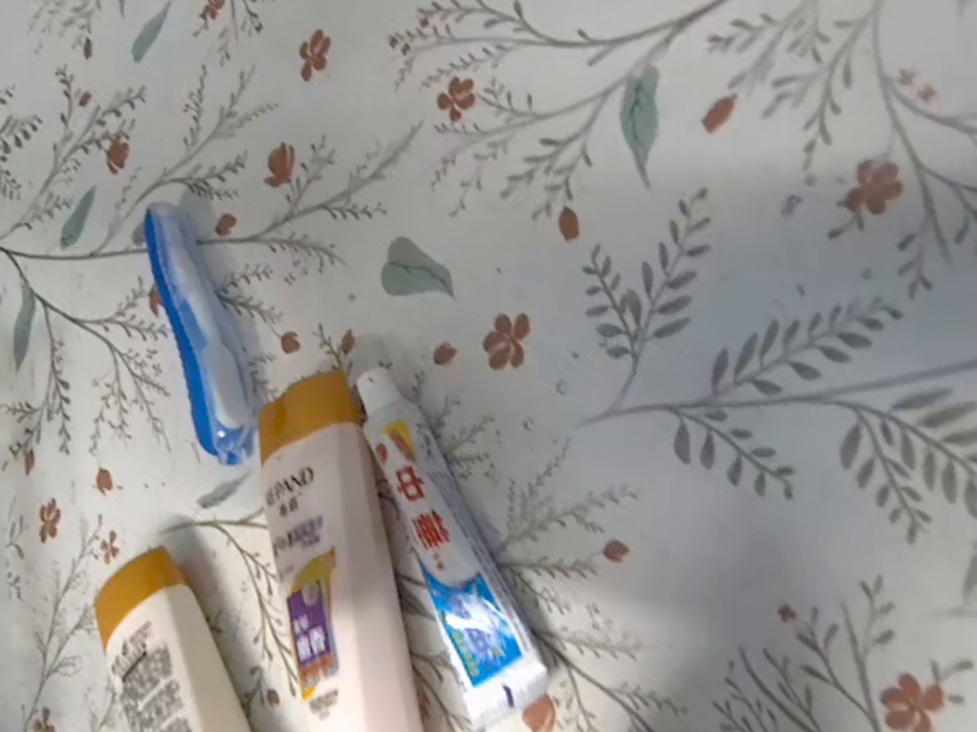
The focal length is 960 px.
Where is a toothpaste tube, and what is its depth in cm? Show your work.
Position in the image: (493, 647)
Edge pixels: (402, 395), (513, 714)
Apparent size = √((513 - 402)² + (714 - 395)²) = 338 px
True size ≈ 9.3 cm
Depth = focal length · true size / apparent size = 960 · 9.3 / 338 = 26.4 cm
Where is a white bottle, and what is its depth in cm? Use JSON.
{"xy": [333, 563], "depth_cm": 27.9}
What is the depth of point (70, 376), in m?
0.41
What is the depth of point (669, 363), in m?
0.26
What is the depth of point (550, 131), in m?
0.29
